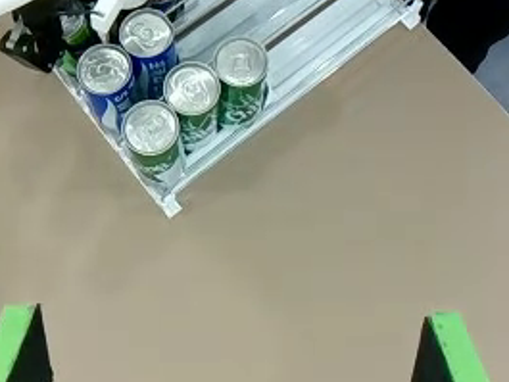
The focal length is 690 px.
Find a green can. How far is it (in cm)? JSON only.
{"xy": [150, 125], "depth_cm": 61.8}
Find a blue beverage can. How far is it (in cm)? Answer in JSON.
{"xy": [102, 70], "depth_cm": 63.4}
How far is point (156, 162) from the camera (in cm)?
64.2
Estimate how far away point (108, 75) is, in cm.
63.2
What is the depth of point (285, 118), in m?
0.766
